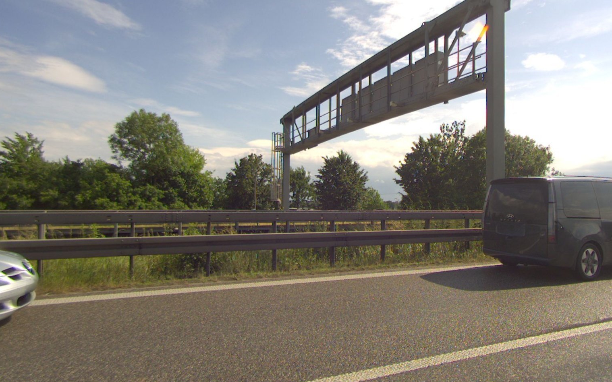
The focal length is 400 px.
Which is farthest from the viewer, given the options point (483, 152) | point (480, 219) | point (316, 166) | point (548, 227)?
point (316, 166)

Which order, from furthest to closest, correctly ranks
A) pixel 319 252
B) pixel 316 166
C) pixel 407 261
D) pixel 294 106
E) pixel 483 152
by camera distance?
pixel 316 166, pixel 294 106, pixel 483 152, pixel 319 252, pixel 407 261

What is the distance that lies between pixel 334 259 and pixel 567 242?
4.75 meters

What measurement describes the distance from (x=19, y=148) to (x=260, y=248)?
126 ft

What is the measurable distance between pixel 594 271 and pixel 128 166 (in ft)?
100

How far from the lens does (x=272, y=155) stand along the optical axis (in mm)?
30757

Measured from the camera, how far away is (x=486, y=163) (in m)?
11.9

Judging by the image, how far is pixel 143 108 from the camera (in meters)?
32.1

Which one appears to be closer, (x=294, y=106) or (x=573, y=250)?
(x=573, y=250)

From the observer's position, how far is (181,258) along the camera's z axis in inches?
319

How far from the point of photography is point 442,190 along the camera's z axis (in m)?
39.9

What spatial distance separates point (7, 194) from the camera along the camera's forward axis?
1130 inches

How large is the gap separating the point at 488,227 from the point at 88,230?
25.2 ft

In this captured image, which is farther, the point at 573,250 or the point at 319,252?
the point at 319,252

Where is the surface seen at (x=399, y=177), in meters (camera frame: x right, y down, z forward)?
(9.97, -1.35, 41.55)

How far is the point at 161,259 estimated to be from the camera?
8.19 m

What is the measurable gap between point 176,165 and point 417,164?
22608mm

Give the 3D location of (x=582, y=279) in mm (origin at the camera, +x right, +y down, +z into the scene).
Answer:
(5051, 1550, 6882)

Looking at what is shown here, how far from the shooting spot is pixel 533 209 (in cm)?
691

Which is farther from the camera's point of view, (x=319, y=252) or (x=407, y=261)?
(x=319, y=252)

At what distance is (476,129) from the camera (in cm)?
4363

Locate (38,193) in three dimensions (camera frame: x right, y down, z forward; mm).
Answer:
(-18100, 159, 28471)

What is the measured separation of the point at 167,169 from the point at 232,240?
29194mm
